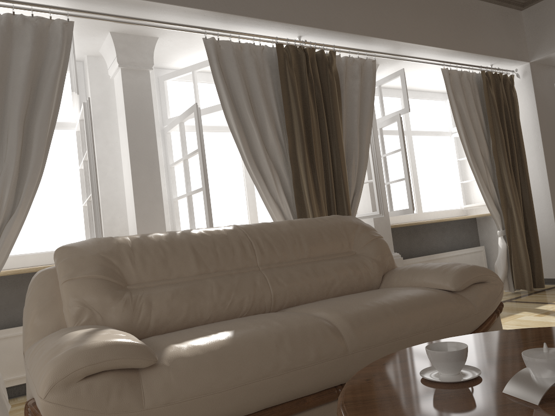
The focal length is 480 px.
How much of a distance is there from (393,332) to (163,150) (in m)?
2.56

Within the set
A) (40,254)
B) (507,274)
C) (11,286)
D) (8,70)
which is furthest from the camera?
(507,274)

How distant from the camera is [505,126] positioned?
4.90 m

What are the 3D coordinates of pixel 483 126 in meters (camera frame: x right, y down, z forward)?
(2.02, -0.80, 4.77)

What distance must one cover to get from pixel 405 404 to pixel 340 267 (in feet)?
4.88

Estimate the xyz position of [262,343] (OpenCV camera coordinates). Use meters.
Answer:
(-0.05, 0.48, 1.71)

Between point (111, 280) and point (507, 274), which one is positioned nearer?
point (111, 280)

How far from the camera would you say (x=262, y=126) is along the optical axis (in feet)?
11.4

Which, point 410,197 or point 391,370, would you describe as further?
point 410,197

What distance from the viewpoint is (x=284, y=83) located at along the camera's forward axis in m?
3.50

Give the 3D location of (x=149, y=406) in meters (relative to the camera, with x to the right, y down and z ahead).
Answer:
(-0.38, 0.59, 1.44)

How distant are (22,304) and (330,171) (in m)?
2.29

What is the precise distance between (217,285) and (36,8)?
2.00 m

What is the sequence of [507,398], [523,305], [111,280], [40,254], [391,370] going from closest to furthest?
[507,398] → [391,370] → [111,280] → [40,254] → [523,305]

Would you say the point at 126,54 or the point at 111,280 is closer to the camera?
the point at 111,280

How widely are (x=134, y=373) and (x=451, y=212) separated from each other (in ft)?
15.9

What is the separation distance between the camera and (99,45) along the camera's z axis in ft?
11.2

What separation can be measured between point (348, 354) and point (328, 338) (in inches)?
3.9

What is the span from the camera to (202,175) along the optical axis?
3324mm

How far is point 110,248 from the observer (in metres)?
2.13

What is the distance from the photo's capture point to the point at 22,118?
2613mm

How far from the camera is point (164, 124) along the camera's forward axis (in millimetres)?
3920

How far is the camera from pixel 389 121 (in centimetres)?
454
